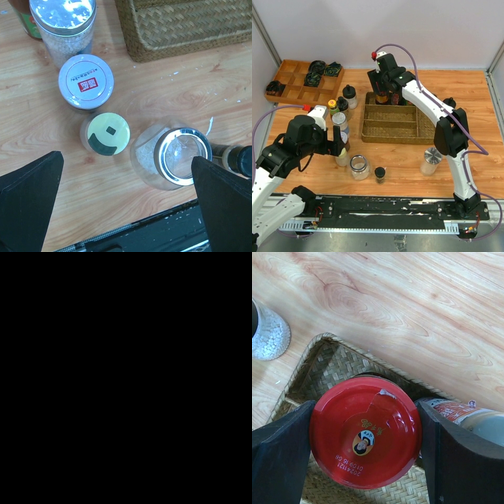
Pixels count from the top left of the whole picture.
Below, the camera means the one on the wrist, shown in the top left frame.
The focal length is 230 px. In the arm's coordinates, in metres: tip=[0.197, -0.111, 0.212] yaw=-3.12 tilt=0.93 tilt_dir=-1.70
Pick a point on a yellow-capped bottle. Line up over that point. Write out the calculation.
Yellow-capped bottle: pixel (106, 134)
Where the gripper would land: (109, 149)
Offset right in the picture ≈ -0.003 m
Offset up in the picture ≈ 0.017 m
Picture right, in the arm's axes = (cos(yaw), sin(yaw)) = (cos(-3.12), sin(-3.12)) = (-1.000, -0.022)
Picture up, in the arm's axes = (-sin(yaw), cos(yaw)) = (0.022, -1.000)
Move = offset right × picture right + offset up × picture up = -0.003 × (-1.000, -0.022) + 0.017 × (0.022, -1.000) = (0.003, -0.017) m
New position = tip + move = (0.197, -0.111) + (0.003, -0.017) = (0.200, -0.128) m
Distance to move = √(0.003² + (-0.017)²) = 0.017 m
Lined up already (within 0.02 m)? 0.017 < 0.02, so yes
